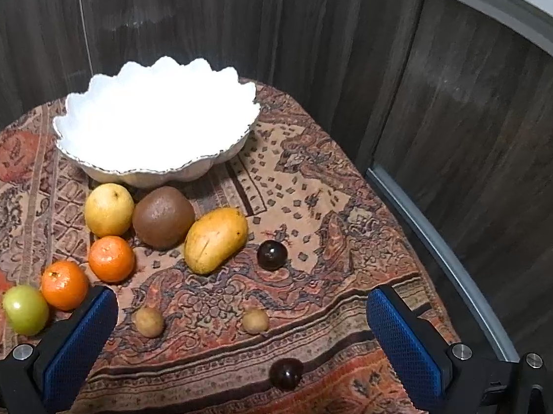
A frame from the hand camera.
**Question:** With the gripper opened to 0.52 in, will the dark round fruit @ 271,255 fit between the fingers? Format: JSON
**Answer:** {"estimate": false}

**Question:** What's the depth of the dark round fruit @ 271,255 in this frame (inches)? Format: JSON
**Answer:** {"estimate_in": 11.2}

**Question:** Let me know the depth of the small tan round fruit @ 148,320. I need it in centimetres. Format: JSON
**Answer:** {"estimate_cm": 23.0}

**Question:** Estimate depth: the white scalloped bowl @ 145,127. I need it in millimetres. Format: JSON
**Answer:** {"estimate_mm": 435}

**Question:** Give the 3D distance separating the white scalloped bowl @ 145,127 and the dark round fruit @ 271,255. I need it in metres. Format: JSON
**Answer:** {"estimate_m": 0.282}

